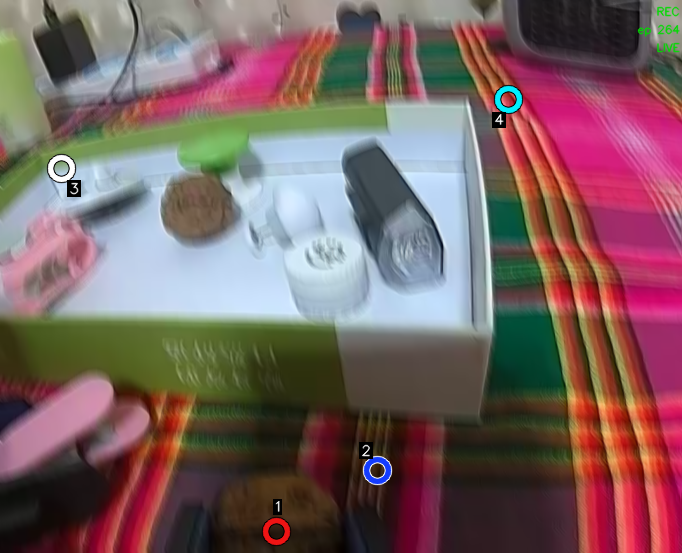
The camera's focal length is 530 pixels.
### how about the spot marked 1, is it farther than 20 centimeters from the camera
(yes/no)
no

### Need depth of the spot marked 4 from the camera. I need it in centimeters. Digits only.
32.0

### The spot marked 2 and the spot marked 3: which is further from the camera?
spot marked 3

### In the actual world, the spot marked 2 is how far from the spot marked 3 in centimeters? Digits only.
25.5

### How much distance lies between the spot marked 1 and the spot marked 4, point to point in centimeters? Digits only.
30.4

